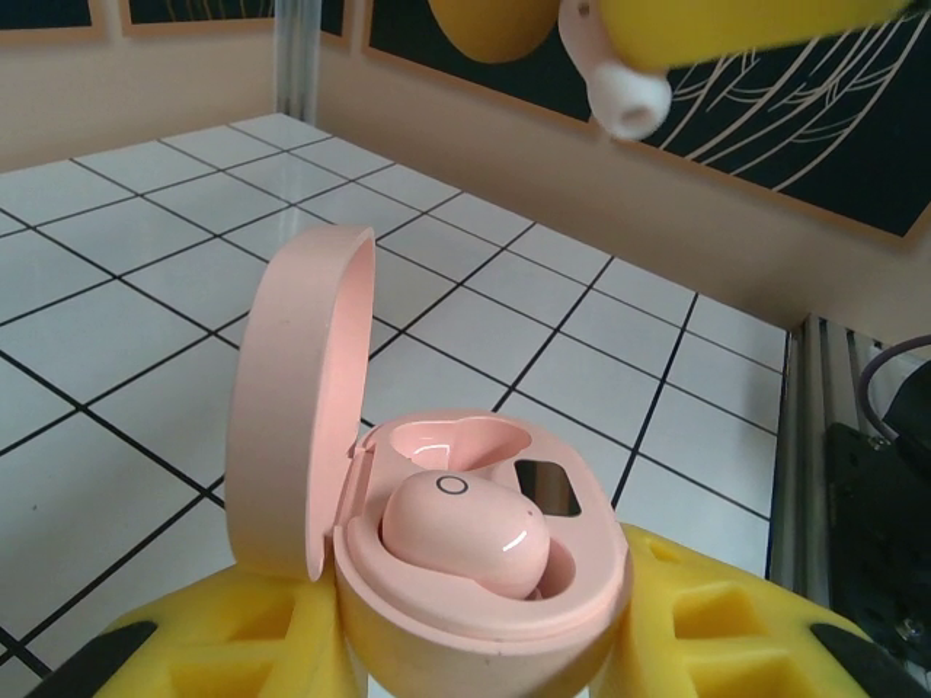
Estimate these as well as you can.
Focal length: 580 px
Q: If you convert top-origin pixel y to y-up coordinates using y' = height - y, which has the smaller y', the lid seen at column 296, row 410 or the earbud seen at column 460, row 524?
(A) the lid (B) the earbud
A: (B)
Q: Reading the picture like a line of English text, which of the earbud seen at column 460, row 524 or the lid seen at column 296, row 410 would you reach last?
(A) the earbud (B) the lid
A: (A)
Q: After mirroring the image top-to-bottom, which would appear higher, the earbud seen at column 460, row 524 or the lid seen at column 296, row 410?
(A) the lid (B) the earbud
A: (B)
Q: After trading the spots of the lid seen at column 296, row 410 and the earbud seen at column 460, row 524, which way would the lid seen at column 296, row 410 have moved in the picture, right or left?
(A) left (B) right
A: (B)
